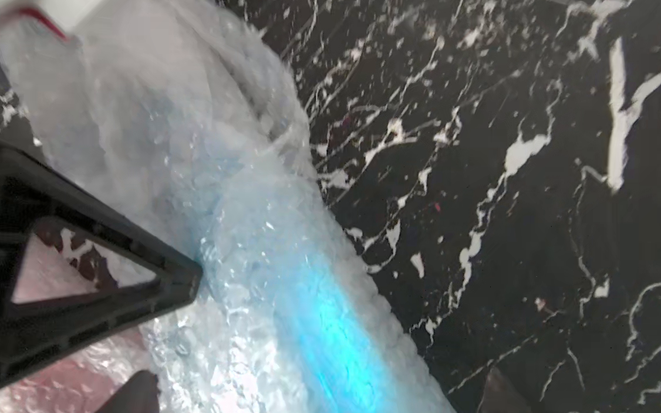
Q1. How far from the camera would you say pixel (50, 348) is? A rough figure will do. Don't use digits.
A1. Twelve centimetres.

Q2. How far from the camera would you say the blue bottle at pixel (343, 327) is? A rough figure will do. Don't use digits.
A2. Sixteen centimetres.

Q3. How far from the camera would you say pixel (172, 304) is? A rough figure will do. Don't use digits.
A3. Fifteen centimetres.

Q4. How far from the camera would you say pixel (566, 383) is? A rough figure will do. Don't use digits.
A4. Nineteen centimetres.

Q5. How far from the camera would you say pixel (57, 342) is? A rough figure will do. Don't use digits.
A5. Twelve centimetres.

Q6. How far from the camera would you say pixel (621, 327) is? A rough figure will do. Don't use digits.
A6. Twenty centimetres.

